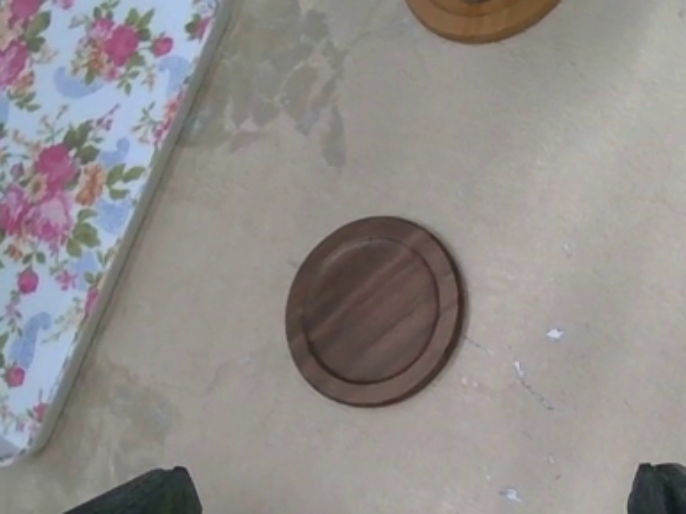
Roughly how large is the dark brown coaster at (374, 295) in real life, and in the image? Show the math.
True size ≈ 8.8 cm
Opposite edges: (374, 218), (374, 404)
Size in the image = 404 − 218 = 186 px
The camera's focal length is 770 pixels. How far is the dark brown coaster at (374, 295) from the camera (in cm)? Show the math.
Depth = focal length × true size / size in the image = 770 × 8.8 / 186 = 36.4 cm
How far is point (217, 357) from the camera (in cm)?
38.6
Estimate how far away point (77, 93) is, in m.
0.443
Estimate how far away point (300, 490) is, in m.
0.358
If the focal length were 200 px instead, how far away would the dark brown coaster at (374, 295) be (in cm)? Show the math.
Depth = focal length × true size / size in the image = 200 × 8.8 / 186 = 9.5 cm
